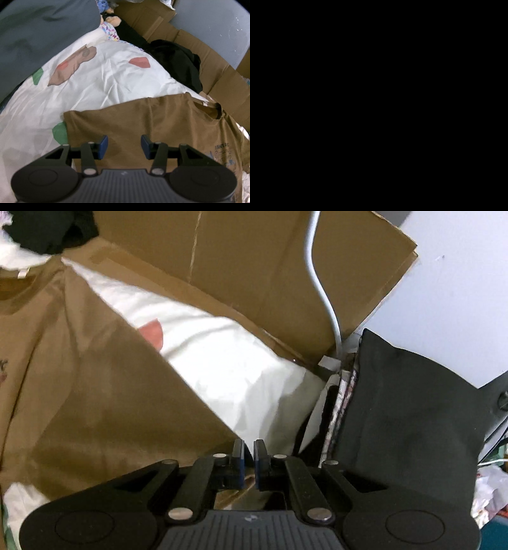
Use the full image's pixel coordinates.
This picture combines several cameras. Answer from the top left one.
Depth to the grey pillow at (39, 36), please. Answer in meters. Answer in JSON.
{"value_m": 0.173}
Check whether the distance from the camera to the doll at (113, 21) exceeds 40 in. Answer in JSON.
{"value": false}
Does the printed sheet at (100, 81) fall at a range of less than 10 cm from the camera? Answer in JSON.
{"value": false}
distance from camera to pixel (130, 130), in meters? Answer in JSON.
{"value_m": 0.234}
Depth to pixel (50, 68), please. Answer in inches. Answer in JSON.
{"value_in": 10.3}
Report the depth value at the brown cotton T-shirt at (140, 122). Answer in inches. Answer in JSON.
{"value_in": 9.9}
